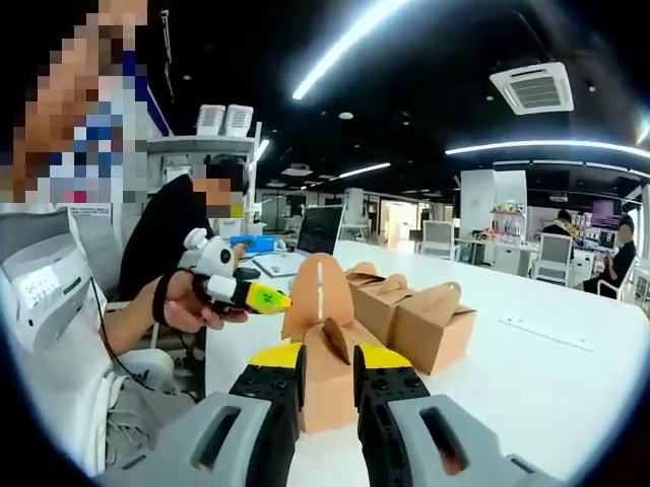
How far away from the viewer does the surface at column 260, row 259 sit in centimeters?
95 cm
The surface at column 315, row 119 is less than 200 cm from camera, true? Yes or no?
No
Along the viewing direction, how far away is the surface at column 346, row 197 in centimeters?
559 cm
Checking: how far is the surface at column 342, row 402 from my camera right now in centimeters?
16 cm
Give the 3D distance separating the surface at column 342, row 402 and the surface at column 260, row 259. Report lengths in centimeters.
86 cm
